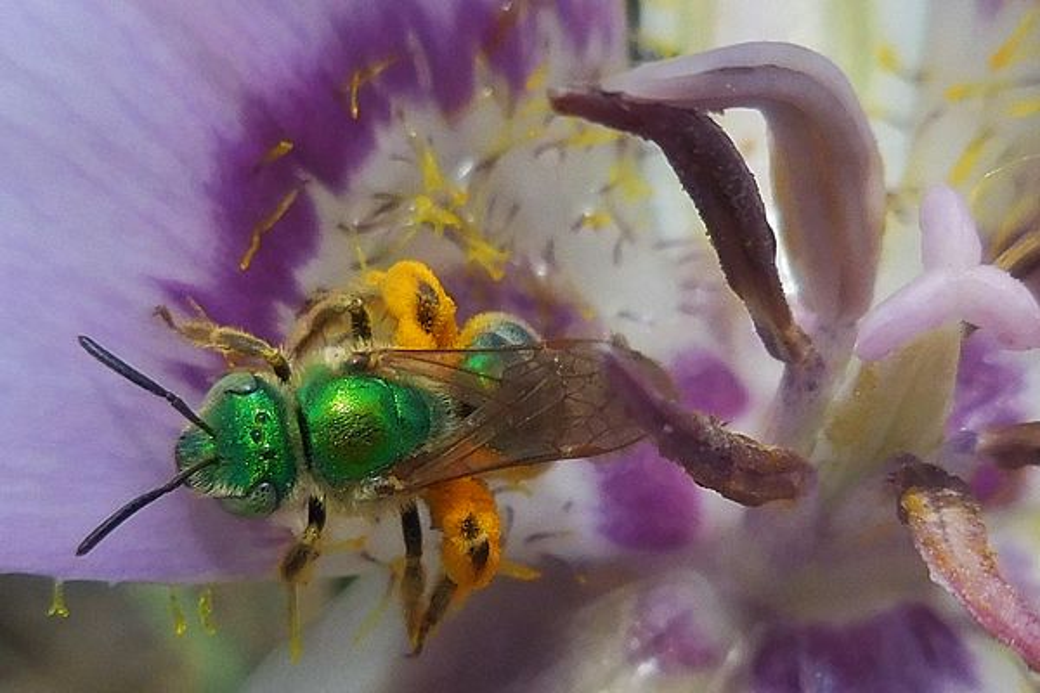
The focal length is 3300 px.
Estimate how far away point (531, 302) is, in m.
0.066
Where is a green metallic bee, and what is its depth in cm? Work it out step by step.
Position in the image: (389, 423)
Endpoints: (82, 543), (659, 376)
Size in the image = √((659 − 82)² + (543 − 376)²) = 601 px
True size ≈ 1.0 cm
Distance from the camera = focal length × true size ÷ size in the image = 3300 × 1.0 ÷ 601 = 5.5 cm
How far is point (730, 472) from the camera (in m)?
0.058
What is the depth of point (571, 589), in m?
0.064
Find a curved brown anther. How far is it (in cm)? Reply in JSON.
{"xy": [713, 203], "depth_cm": 5.8}
